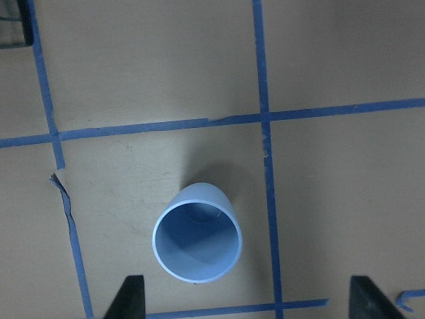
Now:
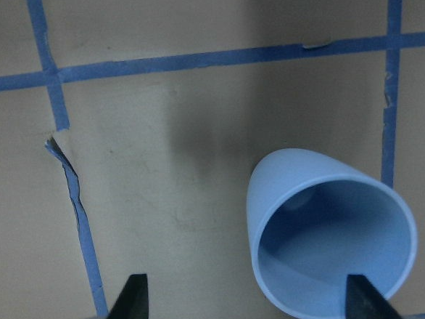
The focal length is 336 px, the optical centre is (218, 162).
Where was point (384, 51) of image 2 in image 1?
[260, 123]
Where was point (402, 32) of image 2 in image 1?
[269, 111]
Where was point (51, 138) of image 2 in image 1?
[54, 174]
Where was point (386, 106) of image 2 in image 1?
[264, 156]
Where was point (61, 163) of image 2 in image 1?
[59, 189]
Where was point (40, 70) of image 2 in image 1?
[48, 132]
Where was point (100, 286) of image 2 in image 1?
[82, 272]
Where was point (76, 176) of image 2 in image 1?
[69, 198]
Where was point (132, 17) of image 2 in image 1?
[103, 102]
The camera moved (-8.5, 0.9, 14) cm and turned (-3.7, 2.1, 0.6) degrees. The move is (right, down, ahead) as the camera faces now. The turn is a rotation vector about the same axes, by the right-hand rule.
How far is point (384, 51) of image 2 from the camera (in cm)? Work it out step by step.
Same point in image 1: (260, 123)
Lens distortion: small
With the camera's turn undone = (260, 123) rotated by (3.7, -2.1, -0.6) degrees = (247, 101)
Disparity in x = 247 - 384 = -137 px
Pixels from centre = 247 - 218 = 29 px
Depth = (focal length × move right - pixels from centre × move ahead) / disparity = (336 × (-8.5) - 29 × 14) / (-137) = (-2856 - 406) / (-137) = -3262 / (-137) = 23.8 cm
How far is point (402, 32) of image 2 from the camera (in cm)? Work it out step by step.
Same point in image 1: (269, 111)
Lens distortion: small
With the camera's turn undone = (269, 111) rotated by (3.7, -2.1, -0.6) degrees = (256, 88)
Disparity in x = 256 - 402 = -146 px
Pixels from centre = 256 - 218 = 38 px
Depth = (focal length × move right - pixels from centre × move ahead) / disparity = (336 × (-8.5) - 38 × 14) / (-146) = (-2856 - 532) / (-146) = -3388 / (-146) = 23.2 cm
